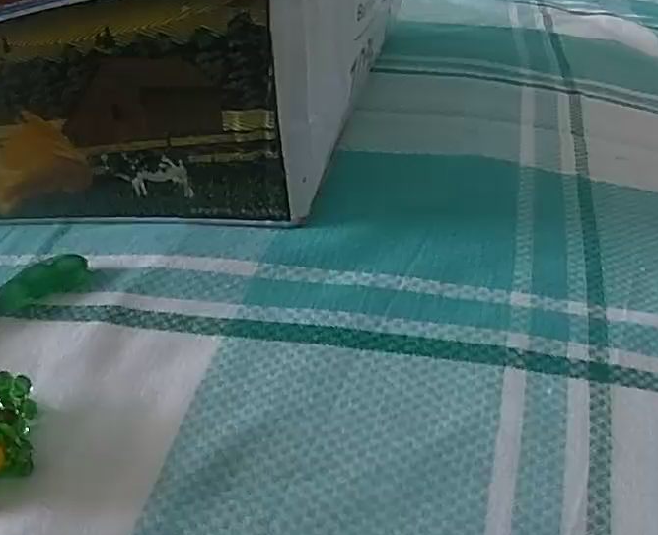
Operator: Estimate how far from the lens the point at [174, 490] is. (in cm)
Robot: about 12.4 cm
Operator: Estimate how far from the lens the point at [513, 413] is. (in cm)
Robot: about 13.4 cm
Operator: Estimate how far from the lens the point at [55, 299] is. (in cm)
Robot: about 17.7 cm
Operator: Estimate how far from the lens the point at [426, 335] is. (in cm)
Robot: about 15.5 cm
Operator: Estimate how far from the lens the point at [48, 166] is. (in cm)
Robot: about 19.2 cm
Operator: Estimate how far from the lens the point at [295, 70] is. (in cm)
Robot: about 16.3 cm
